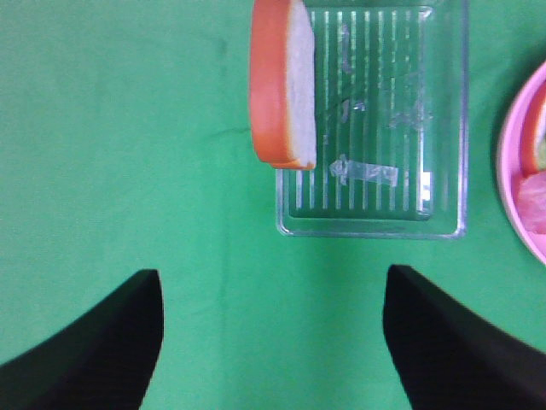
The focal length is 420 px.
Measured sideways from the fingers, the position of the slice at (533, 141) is 0.201 m right.
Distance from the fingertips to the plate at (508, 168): 0.276 m.
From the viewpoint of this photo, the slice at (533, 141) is 0.320 m away.
